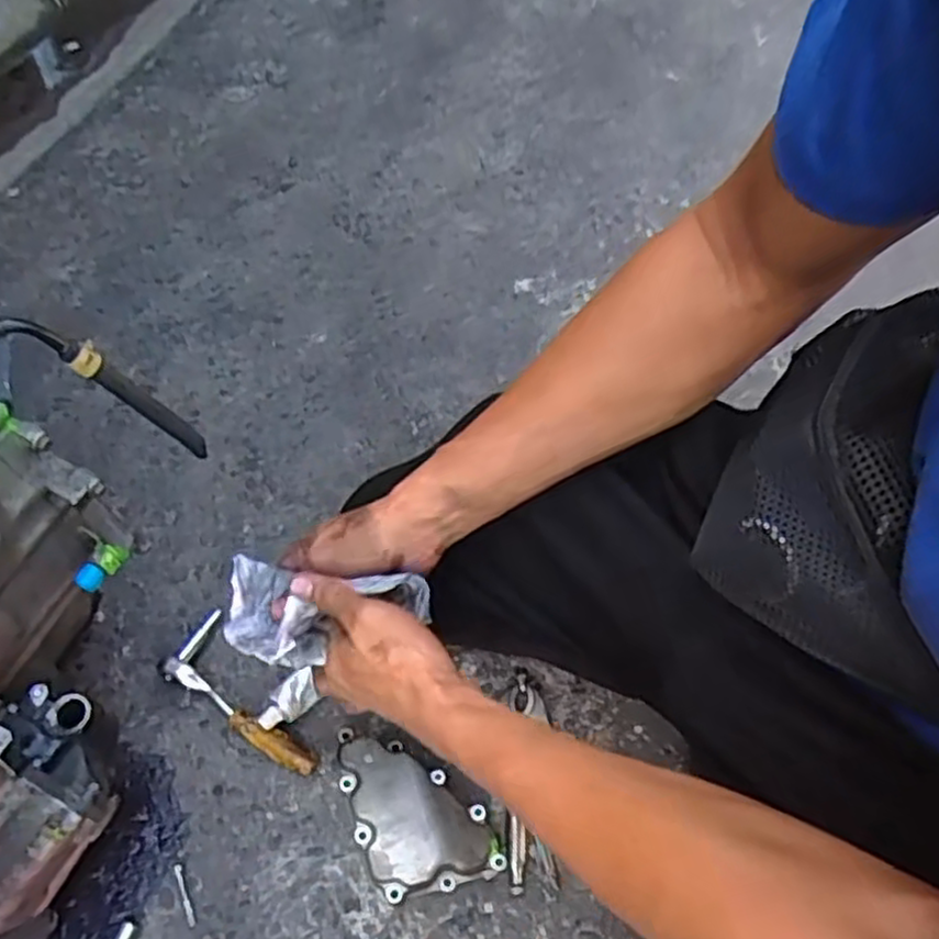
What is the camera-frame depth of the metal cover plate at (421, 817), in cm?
68.6
